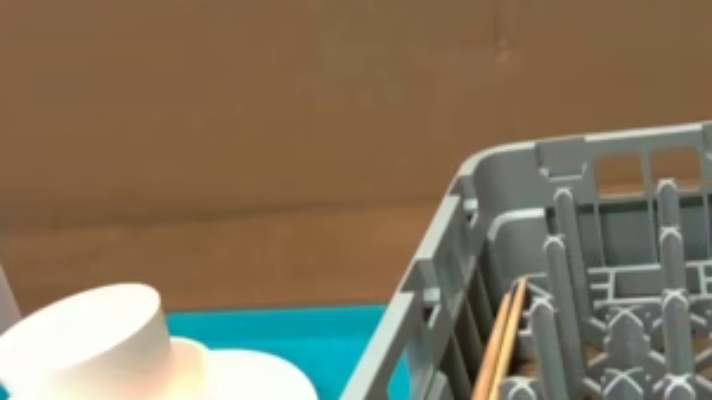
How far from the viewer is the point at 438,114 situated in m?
0.641

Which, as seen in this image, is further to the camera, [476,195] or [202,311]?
[202,311]

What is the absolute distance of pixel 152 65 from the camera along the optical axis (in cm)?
73.2

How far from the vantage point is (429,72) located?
0.628 meters

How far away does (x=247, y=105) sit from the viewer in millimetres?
710

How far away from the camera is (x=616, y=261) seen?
452mm

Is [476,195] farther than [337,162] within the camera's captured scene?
No

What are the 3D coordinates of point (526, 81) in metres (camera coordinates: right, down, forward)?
(0.136, -0.094, 0.600)

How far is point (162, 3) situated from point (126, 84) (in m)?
0.092

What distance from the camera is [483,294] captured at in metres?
0.425

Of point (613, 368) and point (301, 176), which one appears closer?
point (613, 368)

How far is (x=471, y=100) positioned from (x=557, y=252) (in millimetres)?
258

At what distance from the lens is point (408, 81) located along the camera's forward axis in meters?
0.639

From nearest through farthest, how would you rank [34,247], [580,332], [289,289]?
[580,332], [289,289], [34,247]

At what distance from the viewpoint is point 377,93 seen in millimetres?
654

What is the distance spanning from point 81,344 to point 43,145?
0.508 meters

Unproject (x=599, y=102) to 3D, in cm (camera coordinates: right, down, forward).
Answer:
(19.2, -7.6, 58.4)

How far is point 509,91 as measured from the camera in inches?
23.93

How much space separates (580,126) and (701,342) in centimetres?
25.3

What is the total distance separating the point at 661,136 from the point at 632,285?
9.2 cm

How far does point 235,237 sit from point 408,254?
0.627ft

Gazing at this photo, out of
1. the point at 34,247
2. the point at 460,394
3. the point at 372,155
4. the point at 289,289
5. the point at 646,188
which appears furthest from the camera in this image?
the point at 34,247

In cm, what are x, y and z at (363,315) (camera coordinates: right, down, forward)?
(0.6, 7.4, 49.1)
